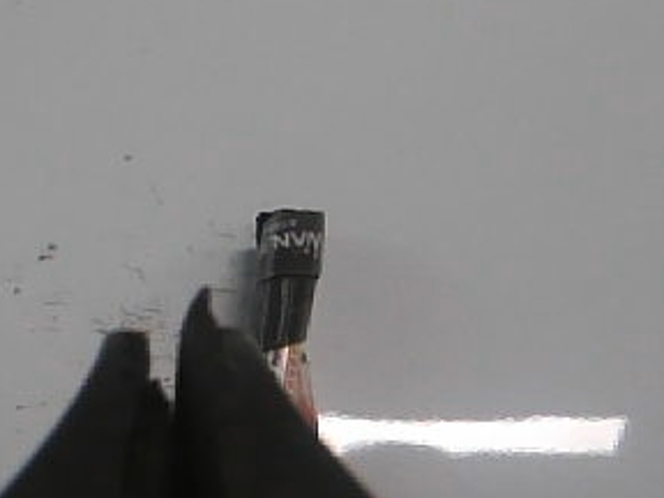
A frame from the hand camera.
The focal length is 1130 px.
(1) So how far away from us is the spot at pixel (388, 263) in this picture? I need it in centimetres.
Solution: 37.6 centimetres.
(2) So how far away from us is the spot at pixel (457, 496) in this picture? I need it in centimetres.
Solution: 36.3 centimetres.
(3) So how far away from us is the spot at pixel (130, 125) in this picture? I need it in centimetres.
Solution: 37.4 centimetres.
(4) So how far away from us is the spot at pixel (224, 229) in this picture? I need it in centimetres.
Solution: 37.1 centimetres.
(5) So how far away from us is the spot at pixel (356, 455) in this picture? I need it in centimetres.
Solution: 36.2 centimetres.
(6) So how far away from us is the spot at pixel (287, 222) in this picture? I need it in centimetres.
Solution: 35.0 centimetres.
